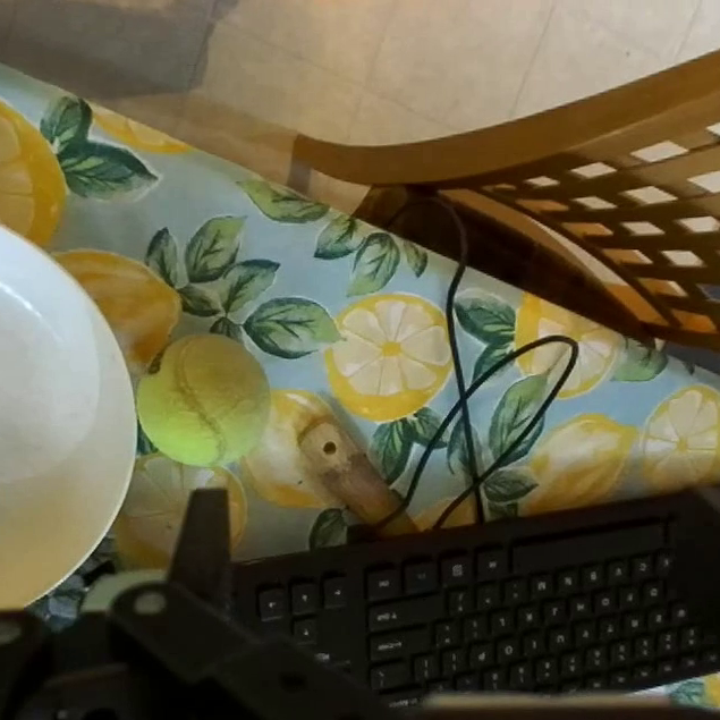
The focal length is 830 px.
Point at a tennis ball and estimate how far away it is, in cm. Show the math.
Location: (203, 398)
Edge pixels: (174, 460), (234, 341)
Span in the image = √((234 − 174)² + (460 − 341)²) = 133 px
Real span ≈ 7.3 cm
Distance = focal length × real span / span in the image = 830 × 7.3 / 133 = 45.6 cm
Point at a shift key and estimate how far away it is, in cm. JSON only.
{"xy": [405, 613], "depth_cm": 48.8}
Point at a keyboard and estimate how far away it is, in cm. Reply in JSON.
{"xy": [535, 618], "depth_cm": 51.8}
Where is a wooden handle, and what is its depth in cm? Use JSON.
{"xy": [354, 471], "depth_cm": 48.5}
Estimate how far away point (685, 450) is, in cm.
55.0
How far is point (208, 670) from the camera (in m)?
0.094
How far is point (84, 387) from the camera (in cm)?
42.2
